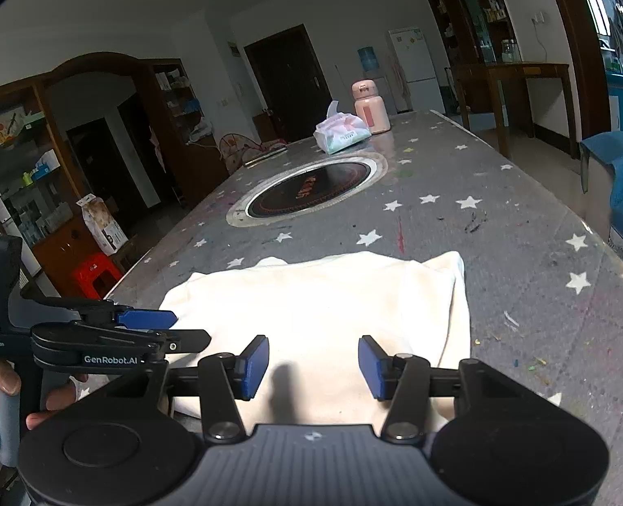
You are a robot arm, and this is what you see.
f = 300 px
in the picture how much farther away the red stool at 94,271 is than the point at 228,211
Give it in centimeters. A rough figure will do. Don't use digits. -> one hundred seven centimetres
Say the depth of the point at 82,114. Give it in centimeters. A rough figure will do. Don't use digits. -> three hundred twenty-nine centimetres
Is the point at 391,322 in excess of 10 centimetres from the lens? Answer yes or no. -> yes
